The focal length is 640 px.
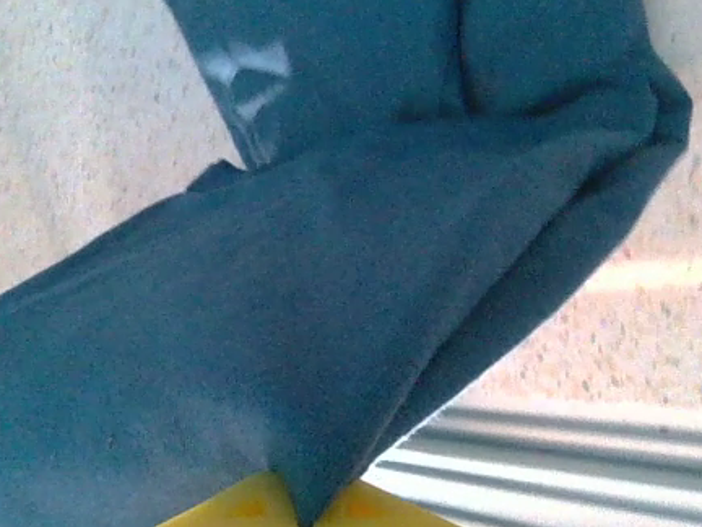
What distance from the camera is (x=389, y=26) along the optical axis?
254 mm

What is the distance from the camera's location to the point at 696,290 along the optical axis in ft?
0.834

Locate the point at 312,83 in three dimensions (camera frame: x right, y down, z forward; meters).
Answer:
(-0.017, -0.080, 0.285)

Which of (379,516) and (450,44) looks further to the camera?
(450,44)

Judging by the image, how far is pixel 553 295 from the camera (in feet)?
0.631

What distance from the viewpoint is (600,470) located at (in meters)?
0.314

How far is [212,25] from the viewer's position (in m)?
0.307

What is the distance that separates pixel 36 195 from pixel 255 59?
0.930 ft

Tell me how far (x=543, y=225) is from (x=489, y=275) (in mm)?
37

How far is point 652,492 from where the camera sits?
0.304 m

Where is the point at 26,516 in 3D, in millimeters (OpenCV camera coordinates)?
(-82, 64, 154)

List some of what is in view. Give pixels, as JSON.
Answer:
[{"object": "blue cloth", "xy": [265, 365]}]

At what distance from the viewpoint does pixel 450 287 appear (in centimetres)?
15.9

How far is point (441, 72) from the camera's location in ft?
0.821

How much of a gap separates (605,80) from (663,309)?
9.8cm

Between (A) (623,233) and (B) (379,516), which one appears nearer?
(B) (379,516)

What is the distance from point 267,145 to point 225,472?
0.690 feet

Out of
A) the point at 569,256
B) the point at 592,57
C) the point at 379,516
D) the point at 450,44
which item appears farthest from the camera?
the point at 450,44
